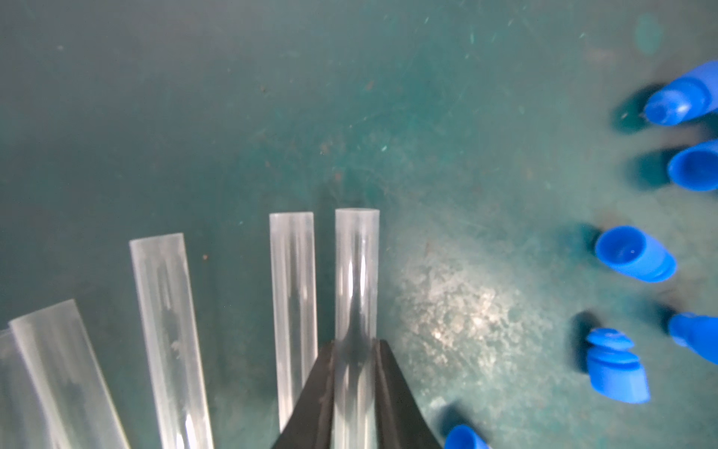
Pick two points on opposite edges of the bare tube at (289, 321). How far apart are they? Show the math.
Actual span ≈ 1.5 cm
Edges: (274, 322), (316, 321)
Apparent span = √((316 - 274)² + (322 - 321)²) = 42 px
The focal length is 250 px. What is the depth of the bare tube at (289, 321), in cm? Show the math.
Distance = focal length · actual span / apparent span = 250 · 1.5 / 42 = 8.9 cm
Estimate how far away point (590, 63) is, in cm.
9.3
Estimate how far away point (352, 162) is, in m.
0.093
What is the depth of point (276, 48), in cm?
9.0
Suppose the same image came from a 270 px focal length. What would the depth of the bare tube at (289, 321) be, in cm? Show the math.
Distance = focal length · actual span / apparent span = 270 · 1.5 / 42 = 9.6 cm
